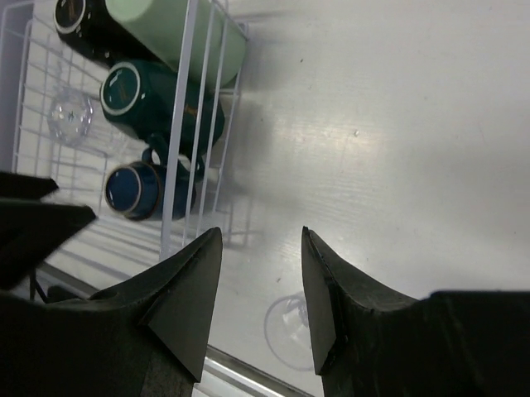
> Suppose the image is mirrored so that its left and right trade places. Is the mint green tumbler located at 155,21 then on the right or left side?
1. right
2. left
1.
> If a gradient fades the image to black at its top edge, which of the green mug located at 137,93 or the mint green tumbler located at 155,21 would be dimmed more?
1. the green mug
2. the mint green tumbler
2.
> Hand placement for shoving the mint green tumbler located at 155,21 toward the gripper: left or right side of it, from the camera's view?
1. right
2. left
2.
